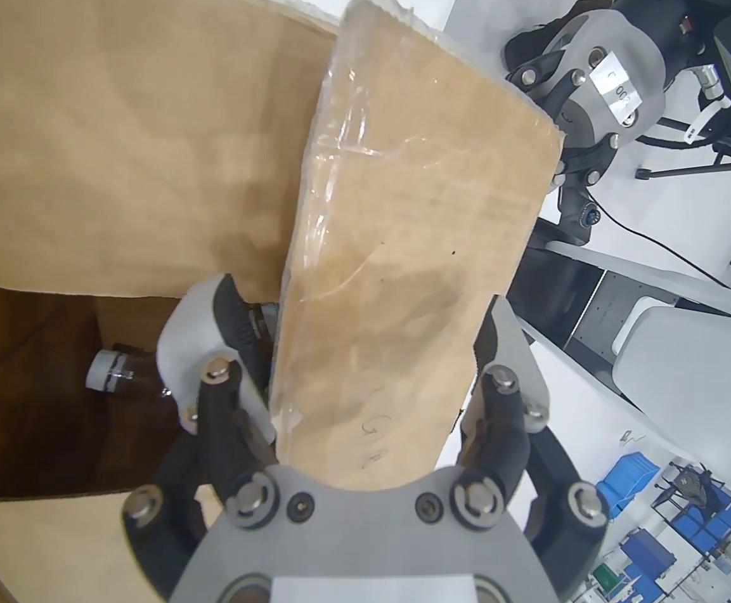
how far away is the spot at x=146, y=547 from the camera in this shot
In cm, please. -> 6 centimetres from the camera.
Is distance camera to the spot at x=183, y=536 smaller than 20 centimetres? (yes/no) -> Yes
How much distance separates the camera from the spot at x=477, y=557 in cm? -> Roughly 5 centimetres from the viewpoint.
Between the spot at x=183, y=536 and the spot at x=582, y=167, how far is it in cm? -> roughly 24 centimetres
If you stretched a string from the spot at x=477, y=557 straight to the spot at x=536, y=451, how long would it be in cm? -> Somewhere around 4 centimetres.
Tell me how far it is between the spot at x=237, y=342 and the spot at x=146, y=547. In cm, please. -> Roughly 6 centimetres.
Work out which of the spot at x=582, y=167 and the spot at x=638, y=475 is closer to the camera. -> It's the spot at x=582, y=167.
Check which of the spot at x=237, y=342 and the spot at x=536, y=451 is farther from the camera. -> I'd go with the spot at x=237, y=342.
